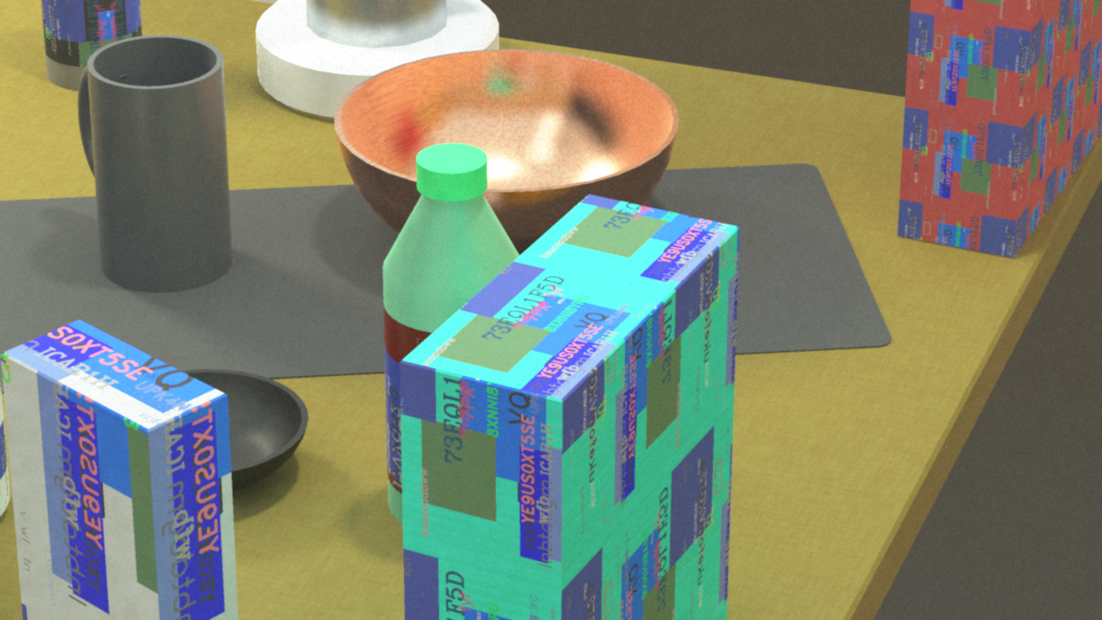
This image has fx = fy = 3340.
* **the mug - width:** 0.07 m
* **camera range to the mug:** 1.63 m
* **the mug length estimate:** 0.13 m
